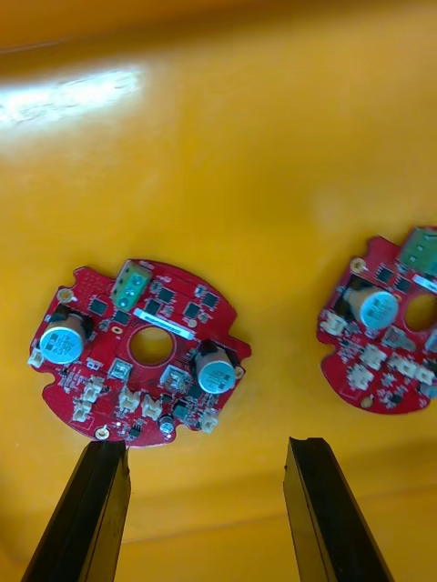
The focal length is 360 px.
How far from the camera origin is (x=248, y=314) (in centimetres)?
16.2

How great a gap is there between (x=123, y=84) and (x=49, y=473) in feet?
0.648

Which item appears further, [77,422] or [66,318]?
[77,422]

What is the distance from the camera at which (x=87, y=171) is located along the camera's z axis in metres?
0.133

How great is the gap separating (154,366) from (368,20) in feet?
0.510

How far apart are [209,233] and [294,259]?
0.126 feet

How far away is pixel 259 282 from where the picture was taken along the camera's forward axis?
0.157 metres

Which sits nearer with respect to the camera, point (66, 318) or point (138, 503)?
point (66, 318)

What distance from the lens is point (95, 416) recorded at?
0.544ft

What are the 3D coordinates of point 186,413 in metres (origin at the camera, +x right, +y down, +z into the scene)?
(-0.011, 0.061, 0.166)

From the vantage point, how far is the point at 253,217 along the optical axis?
0.475 ft

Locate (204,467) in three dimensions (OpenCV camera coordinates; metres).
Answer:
(-0.003, 0.105, 0.201)

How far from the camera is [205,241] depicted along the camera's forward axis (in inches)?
5.80

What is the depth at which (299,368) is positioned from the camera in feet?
0.581

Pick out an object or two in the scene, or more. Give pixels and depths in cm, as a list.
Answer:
- red circuit board [141, 350]: 16.3 cm

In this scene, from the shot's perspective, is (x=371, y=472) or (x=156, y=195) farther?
(x=371, y=472)

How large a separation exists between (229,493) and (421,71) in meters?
0.229

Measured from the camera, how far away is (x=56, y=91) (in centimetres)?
12.2
